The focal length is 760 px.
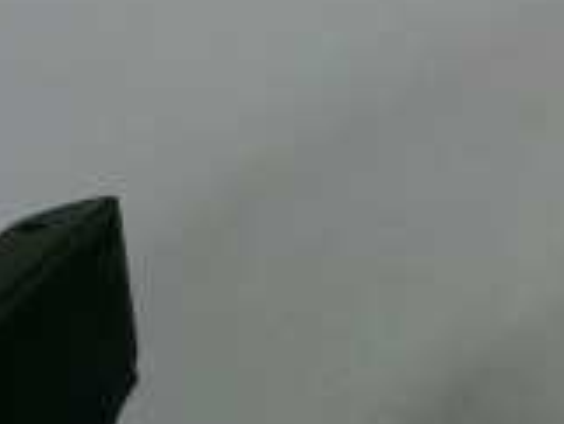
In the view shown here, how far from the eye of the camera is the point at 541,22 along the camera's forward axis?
0.622ft

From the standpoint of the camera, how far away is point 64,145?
0.668 ft

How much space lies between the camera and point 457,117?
0.595 feet

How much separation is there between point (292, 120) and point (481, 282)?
0.064 metres

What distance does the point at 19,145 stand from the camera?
20.7cm

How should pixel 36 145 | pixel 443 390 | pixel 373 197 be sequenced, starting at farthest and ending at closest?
pixel 36 145, pixel 373 197, pixel 443 390

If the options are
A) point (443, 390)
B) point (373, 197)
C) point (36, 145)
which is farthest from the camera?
point (36, 145)

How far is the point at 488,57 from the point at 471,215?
0.150ft

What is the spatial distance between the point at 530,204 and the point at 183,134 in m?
0.088

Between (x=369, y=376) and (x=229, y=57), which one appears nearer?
(x=369, y=376)

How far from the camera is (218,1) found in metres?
0.217

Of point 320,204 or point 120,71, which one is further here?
point 120,71

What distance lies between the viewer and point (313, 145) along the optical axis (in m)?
0.187

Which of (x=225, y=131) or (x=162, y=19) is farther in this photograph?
(x=162, y=19)

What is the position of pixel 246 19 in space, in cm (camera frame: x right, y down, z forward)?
(-0.9, -5.3, 21.2)

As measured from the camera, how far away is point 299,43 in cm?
20.4

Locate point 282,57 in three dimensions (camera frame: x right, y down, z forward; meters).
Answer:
(0.001, -0.041, 0.202)

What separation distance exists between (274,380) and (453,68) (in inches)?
3.47

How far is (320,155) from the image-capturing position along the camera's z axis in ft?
0.608

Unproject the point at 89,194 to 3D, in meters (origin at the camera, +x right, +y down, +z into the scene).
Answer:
(-0.045, -0.005, 0.192)

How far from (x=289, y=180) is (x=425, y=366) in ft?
0.183

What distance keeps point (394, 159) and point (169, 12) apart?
0.269ft

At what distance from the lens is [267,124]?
193mm
